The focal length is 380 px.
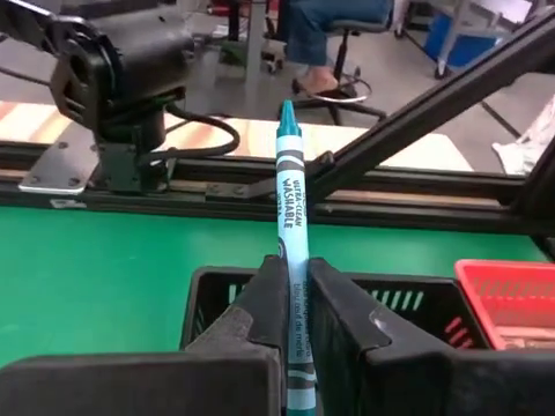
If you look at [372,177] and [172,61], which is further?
[372,177]

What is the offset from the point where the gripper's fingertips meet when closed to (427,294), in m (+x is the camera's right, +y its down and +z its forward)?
(0.081, 0.030, 0.111)

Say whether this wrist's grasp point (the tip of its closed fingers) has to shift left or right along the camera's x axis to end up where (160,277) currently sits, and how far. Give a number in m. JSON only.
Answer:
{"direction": "left", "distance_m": 0.092}

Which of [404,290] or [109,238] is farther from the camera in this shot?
[109,238]

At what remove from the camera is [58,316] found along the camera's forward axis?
0.769ft

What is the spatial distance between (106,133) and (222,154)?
0.095m

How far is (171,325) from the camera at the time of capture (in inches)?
9.53

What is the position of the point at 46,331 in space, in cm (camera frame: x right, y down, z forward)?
(-14.4, 7.7, 22.6)

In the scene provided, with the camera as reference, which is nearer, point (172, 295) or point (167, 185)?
point (172, 295)

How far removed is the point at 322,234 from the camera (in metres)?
0.326

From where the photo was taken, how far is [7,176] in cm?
30.7

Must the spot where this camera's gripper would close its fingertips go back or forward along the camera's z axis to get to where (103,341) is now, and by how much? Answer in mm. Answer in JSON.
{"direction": "forward", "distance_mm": 116}

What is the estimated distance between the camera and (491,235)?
1.143 feet

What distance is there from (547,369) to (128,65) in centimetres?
25.1

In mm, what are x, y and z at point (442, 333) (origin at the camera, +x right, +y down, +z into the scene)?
(97, 74, 222)

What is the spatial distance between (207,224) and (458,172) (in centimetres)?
24.9

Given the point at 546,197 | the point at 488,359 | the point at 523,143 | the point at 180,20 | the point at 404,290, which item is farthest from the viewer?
the point at 523,143

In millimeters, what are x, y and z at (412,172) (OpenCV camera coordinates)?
(130, -34, 367)

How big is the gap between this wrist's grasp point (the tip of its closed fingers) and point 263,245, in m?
0.199

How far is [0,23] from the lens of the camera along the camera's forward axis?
0.970 ft

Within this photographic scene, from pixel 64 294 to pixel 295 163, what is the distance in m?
0.215

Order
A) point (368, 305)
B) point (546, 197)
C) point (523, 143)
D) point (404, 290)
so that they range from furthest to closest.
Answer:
point (523, 143)
point (546, 197)
point (404, 290)
point (368, 305)

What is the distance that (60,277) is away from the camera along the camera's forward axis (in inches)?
10.15

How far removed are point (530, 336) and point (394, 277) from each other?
0.369 ft

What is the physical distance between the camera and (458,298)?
0.210 metres

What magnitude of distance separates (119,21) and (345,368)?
0.814 ft

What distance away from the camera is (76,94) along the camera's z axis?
251 millimetres
